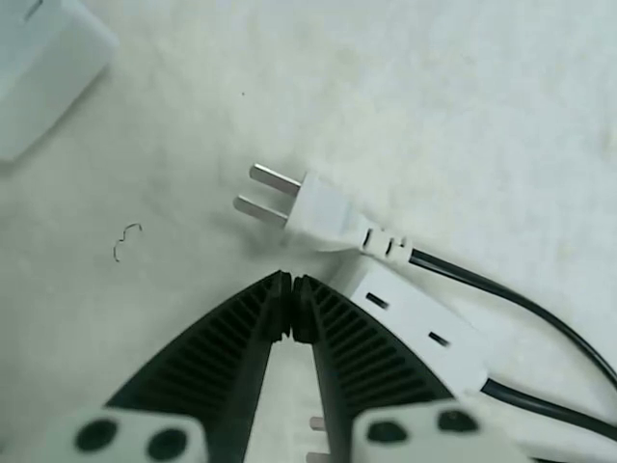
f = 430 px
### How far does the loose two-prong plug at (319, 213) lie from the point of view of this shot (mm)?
128mm.

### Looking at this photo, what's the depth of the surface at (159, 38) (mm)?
137mm.

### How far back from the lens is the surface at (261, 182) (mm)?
141mm.

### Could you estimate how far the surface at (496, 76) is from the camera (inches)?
5.6in.

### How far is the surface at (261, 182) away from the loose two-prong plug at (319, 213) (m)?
0.025m.

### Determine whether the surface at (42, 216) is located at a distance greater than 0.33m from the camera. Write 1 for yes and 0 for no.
0

